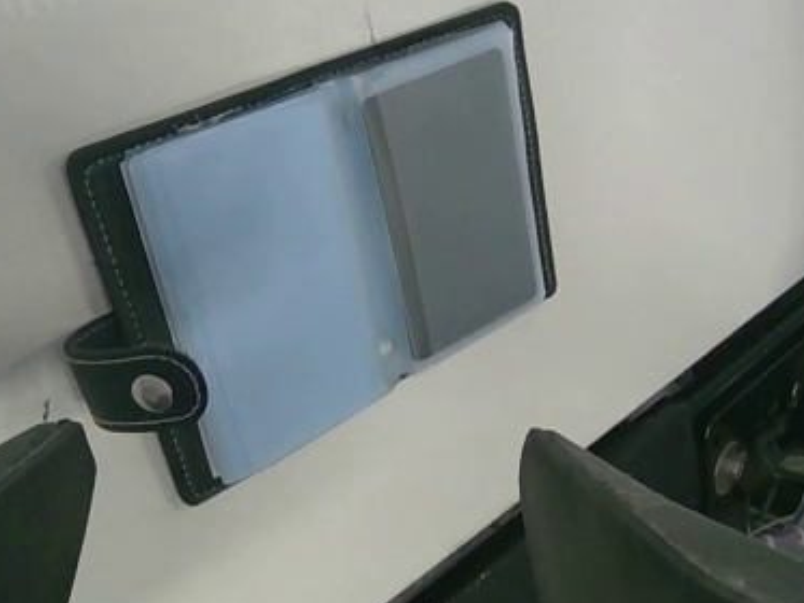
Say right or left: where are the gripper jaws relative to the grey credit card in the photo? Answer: left
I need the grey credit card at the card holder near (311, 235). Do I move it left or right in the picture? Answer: left
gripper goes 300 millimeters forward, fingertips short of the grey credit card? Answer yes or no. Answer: No
